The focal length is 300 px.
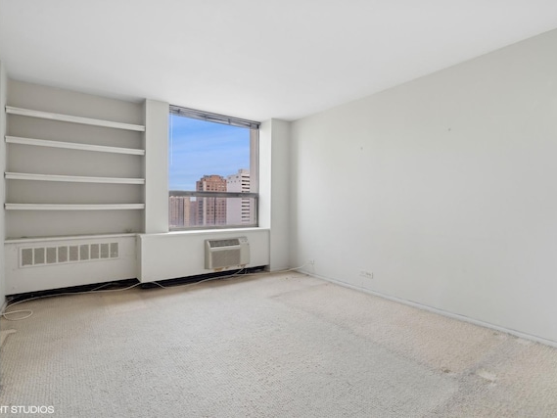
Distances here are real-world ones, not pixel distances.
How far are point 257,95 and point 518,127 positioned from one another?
2712mm

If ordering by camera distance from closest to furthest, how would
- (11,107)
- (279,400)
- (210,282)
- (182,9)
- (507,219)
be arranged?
(279,400) < (182,9) < (507,219) < (11,107) < (210,282)

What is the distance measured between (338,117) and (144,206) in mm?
2830

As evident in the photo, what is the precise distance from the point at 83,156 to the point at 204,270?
2101mm

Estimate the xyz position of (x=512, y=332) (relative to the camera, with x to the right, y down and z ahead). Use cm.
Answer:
(196, 103, 249)

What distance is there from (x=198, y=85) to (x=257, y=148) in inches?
70.8

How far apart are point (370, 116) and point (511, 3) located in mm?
1764

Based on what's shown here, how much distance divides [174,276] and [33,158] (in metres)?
2.13

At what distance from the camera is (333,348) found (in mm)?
2284

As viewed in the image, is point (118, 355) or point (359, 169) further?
point (359, 169)

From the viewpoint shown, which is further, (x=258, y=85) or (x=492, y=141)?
(x=258, y=85)

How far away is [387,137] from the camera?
3507 mm

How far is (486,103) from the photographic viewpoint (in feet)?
8.73

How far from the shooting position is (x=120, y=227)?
162 inches

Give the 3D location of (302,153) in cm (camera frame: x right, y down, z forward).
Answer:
(39, -87, 476)

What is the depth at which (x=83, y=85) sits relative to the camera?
3.54m

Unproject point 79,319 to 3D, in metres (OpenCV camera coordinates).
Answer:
(-1.84, 1.03, 2.88)

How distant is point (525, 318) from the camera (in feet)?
8.02

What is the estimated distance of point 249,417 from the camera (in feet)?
5.12

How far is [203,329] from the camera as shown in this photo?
2670mm

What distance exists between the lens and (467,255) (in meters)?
2.80

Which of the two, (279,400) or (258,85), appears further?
(258,85)

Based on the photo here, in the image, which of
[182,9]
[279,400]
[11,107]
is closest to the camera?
[279,400]
